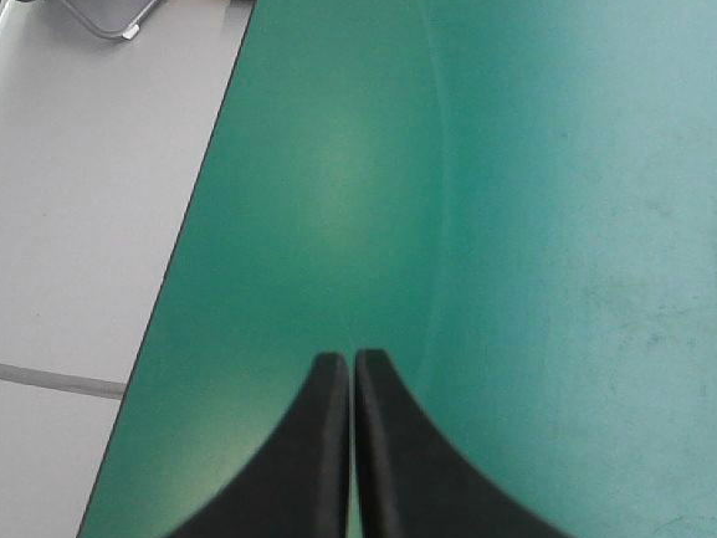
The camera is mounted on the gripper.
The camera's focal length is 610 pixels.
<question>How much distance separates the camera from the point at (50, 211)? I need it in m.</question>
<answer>Estimated at 0.771 m.</answer>
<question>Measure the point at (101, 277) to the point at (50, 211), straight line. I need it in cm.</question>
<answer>roughly 13.3 cm</answer>
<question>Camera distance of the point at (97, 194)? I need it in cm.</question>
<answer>It's about 76.4 cm away.</answer>
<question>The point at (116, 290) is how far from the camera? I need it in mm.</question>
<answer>Around 706 mm.</answer>
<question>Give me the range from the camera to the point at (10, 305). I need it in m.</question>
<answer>0.731 m or so.</answer>
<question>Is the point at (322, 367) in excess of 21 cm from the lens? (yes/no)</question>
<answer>no</answer>
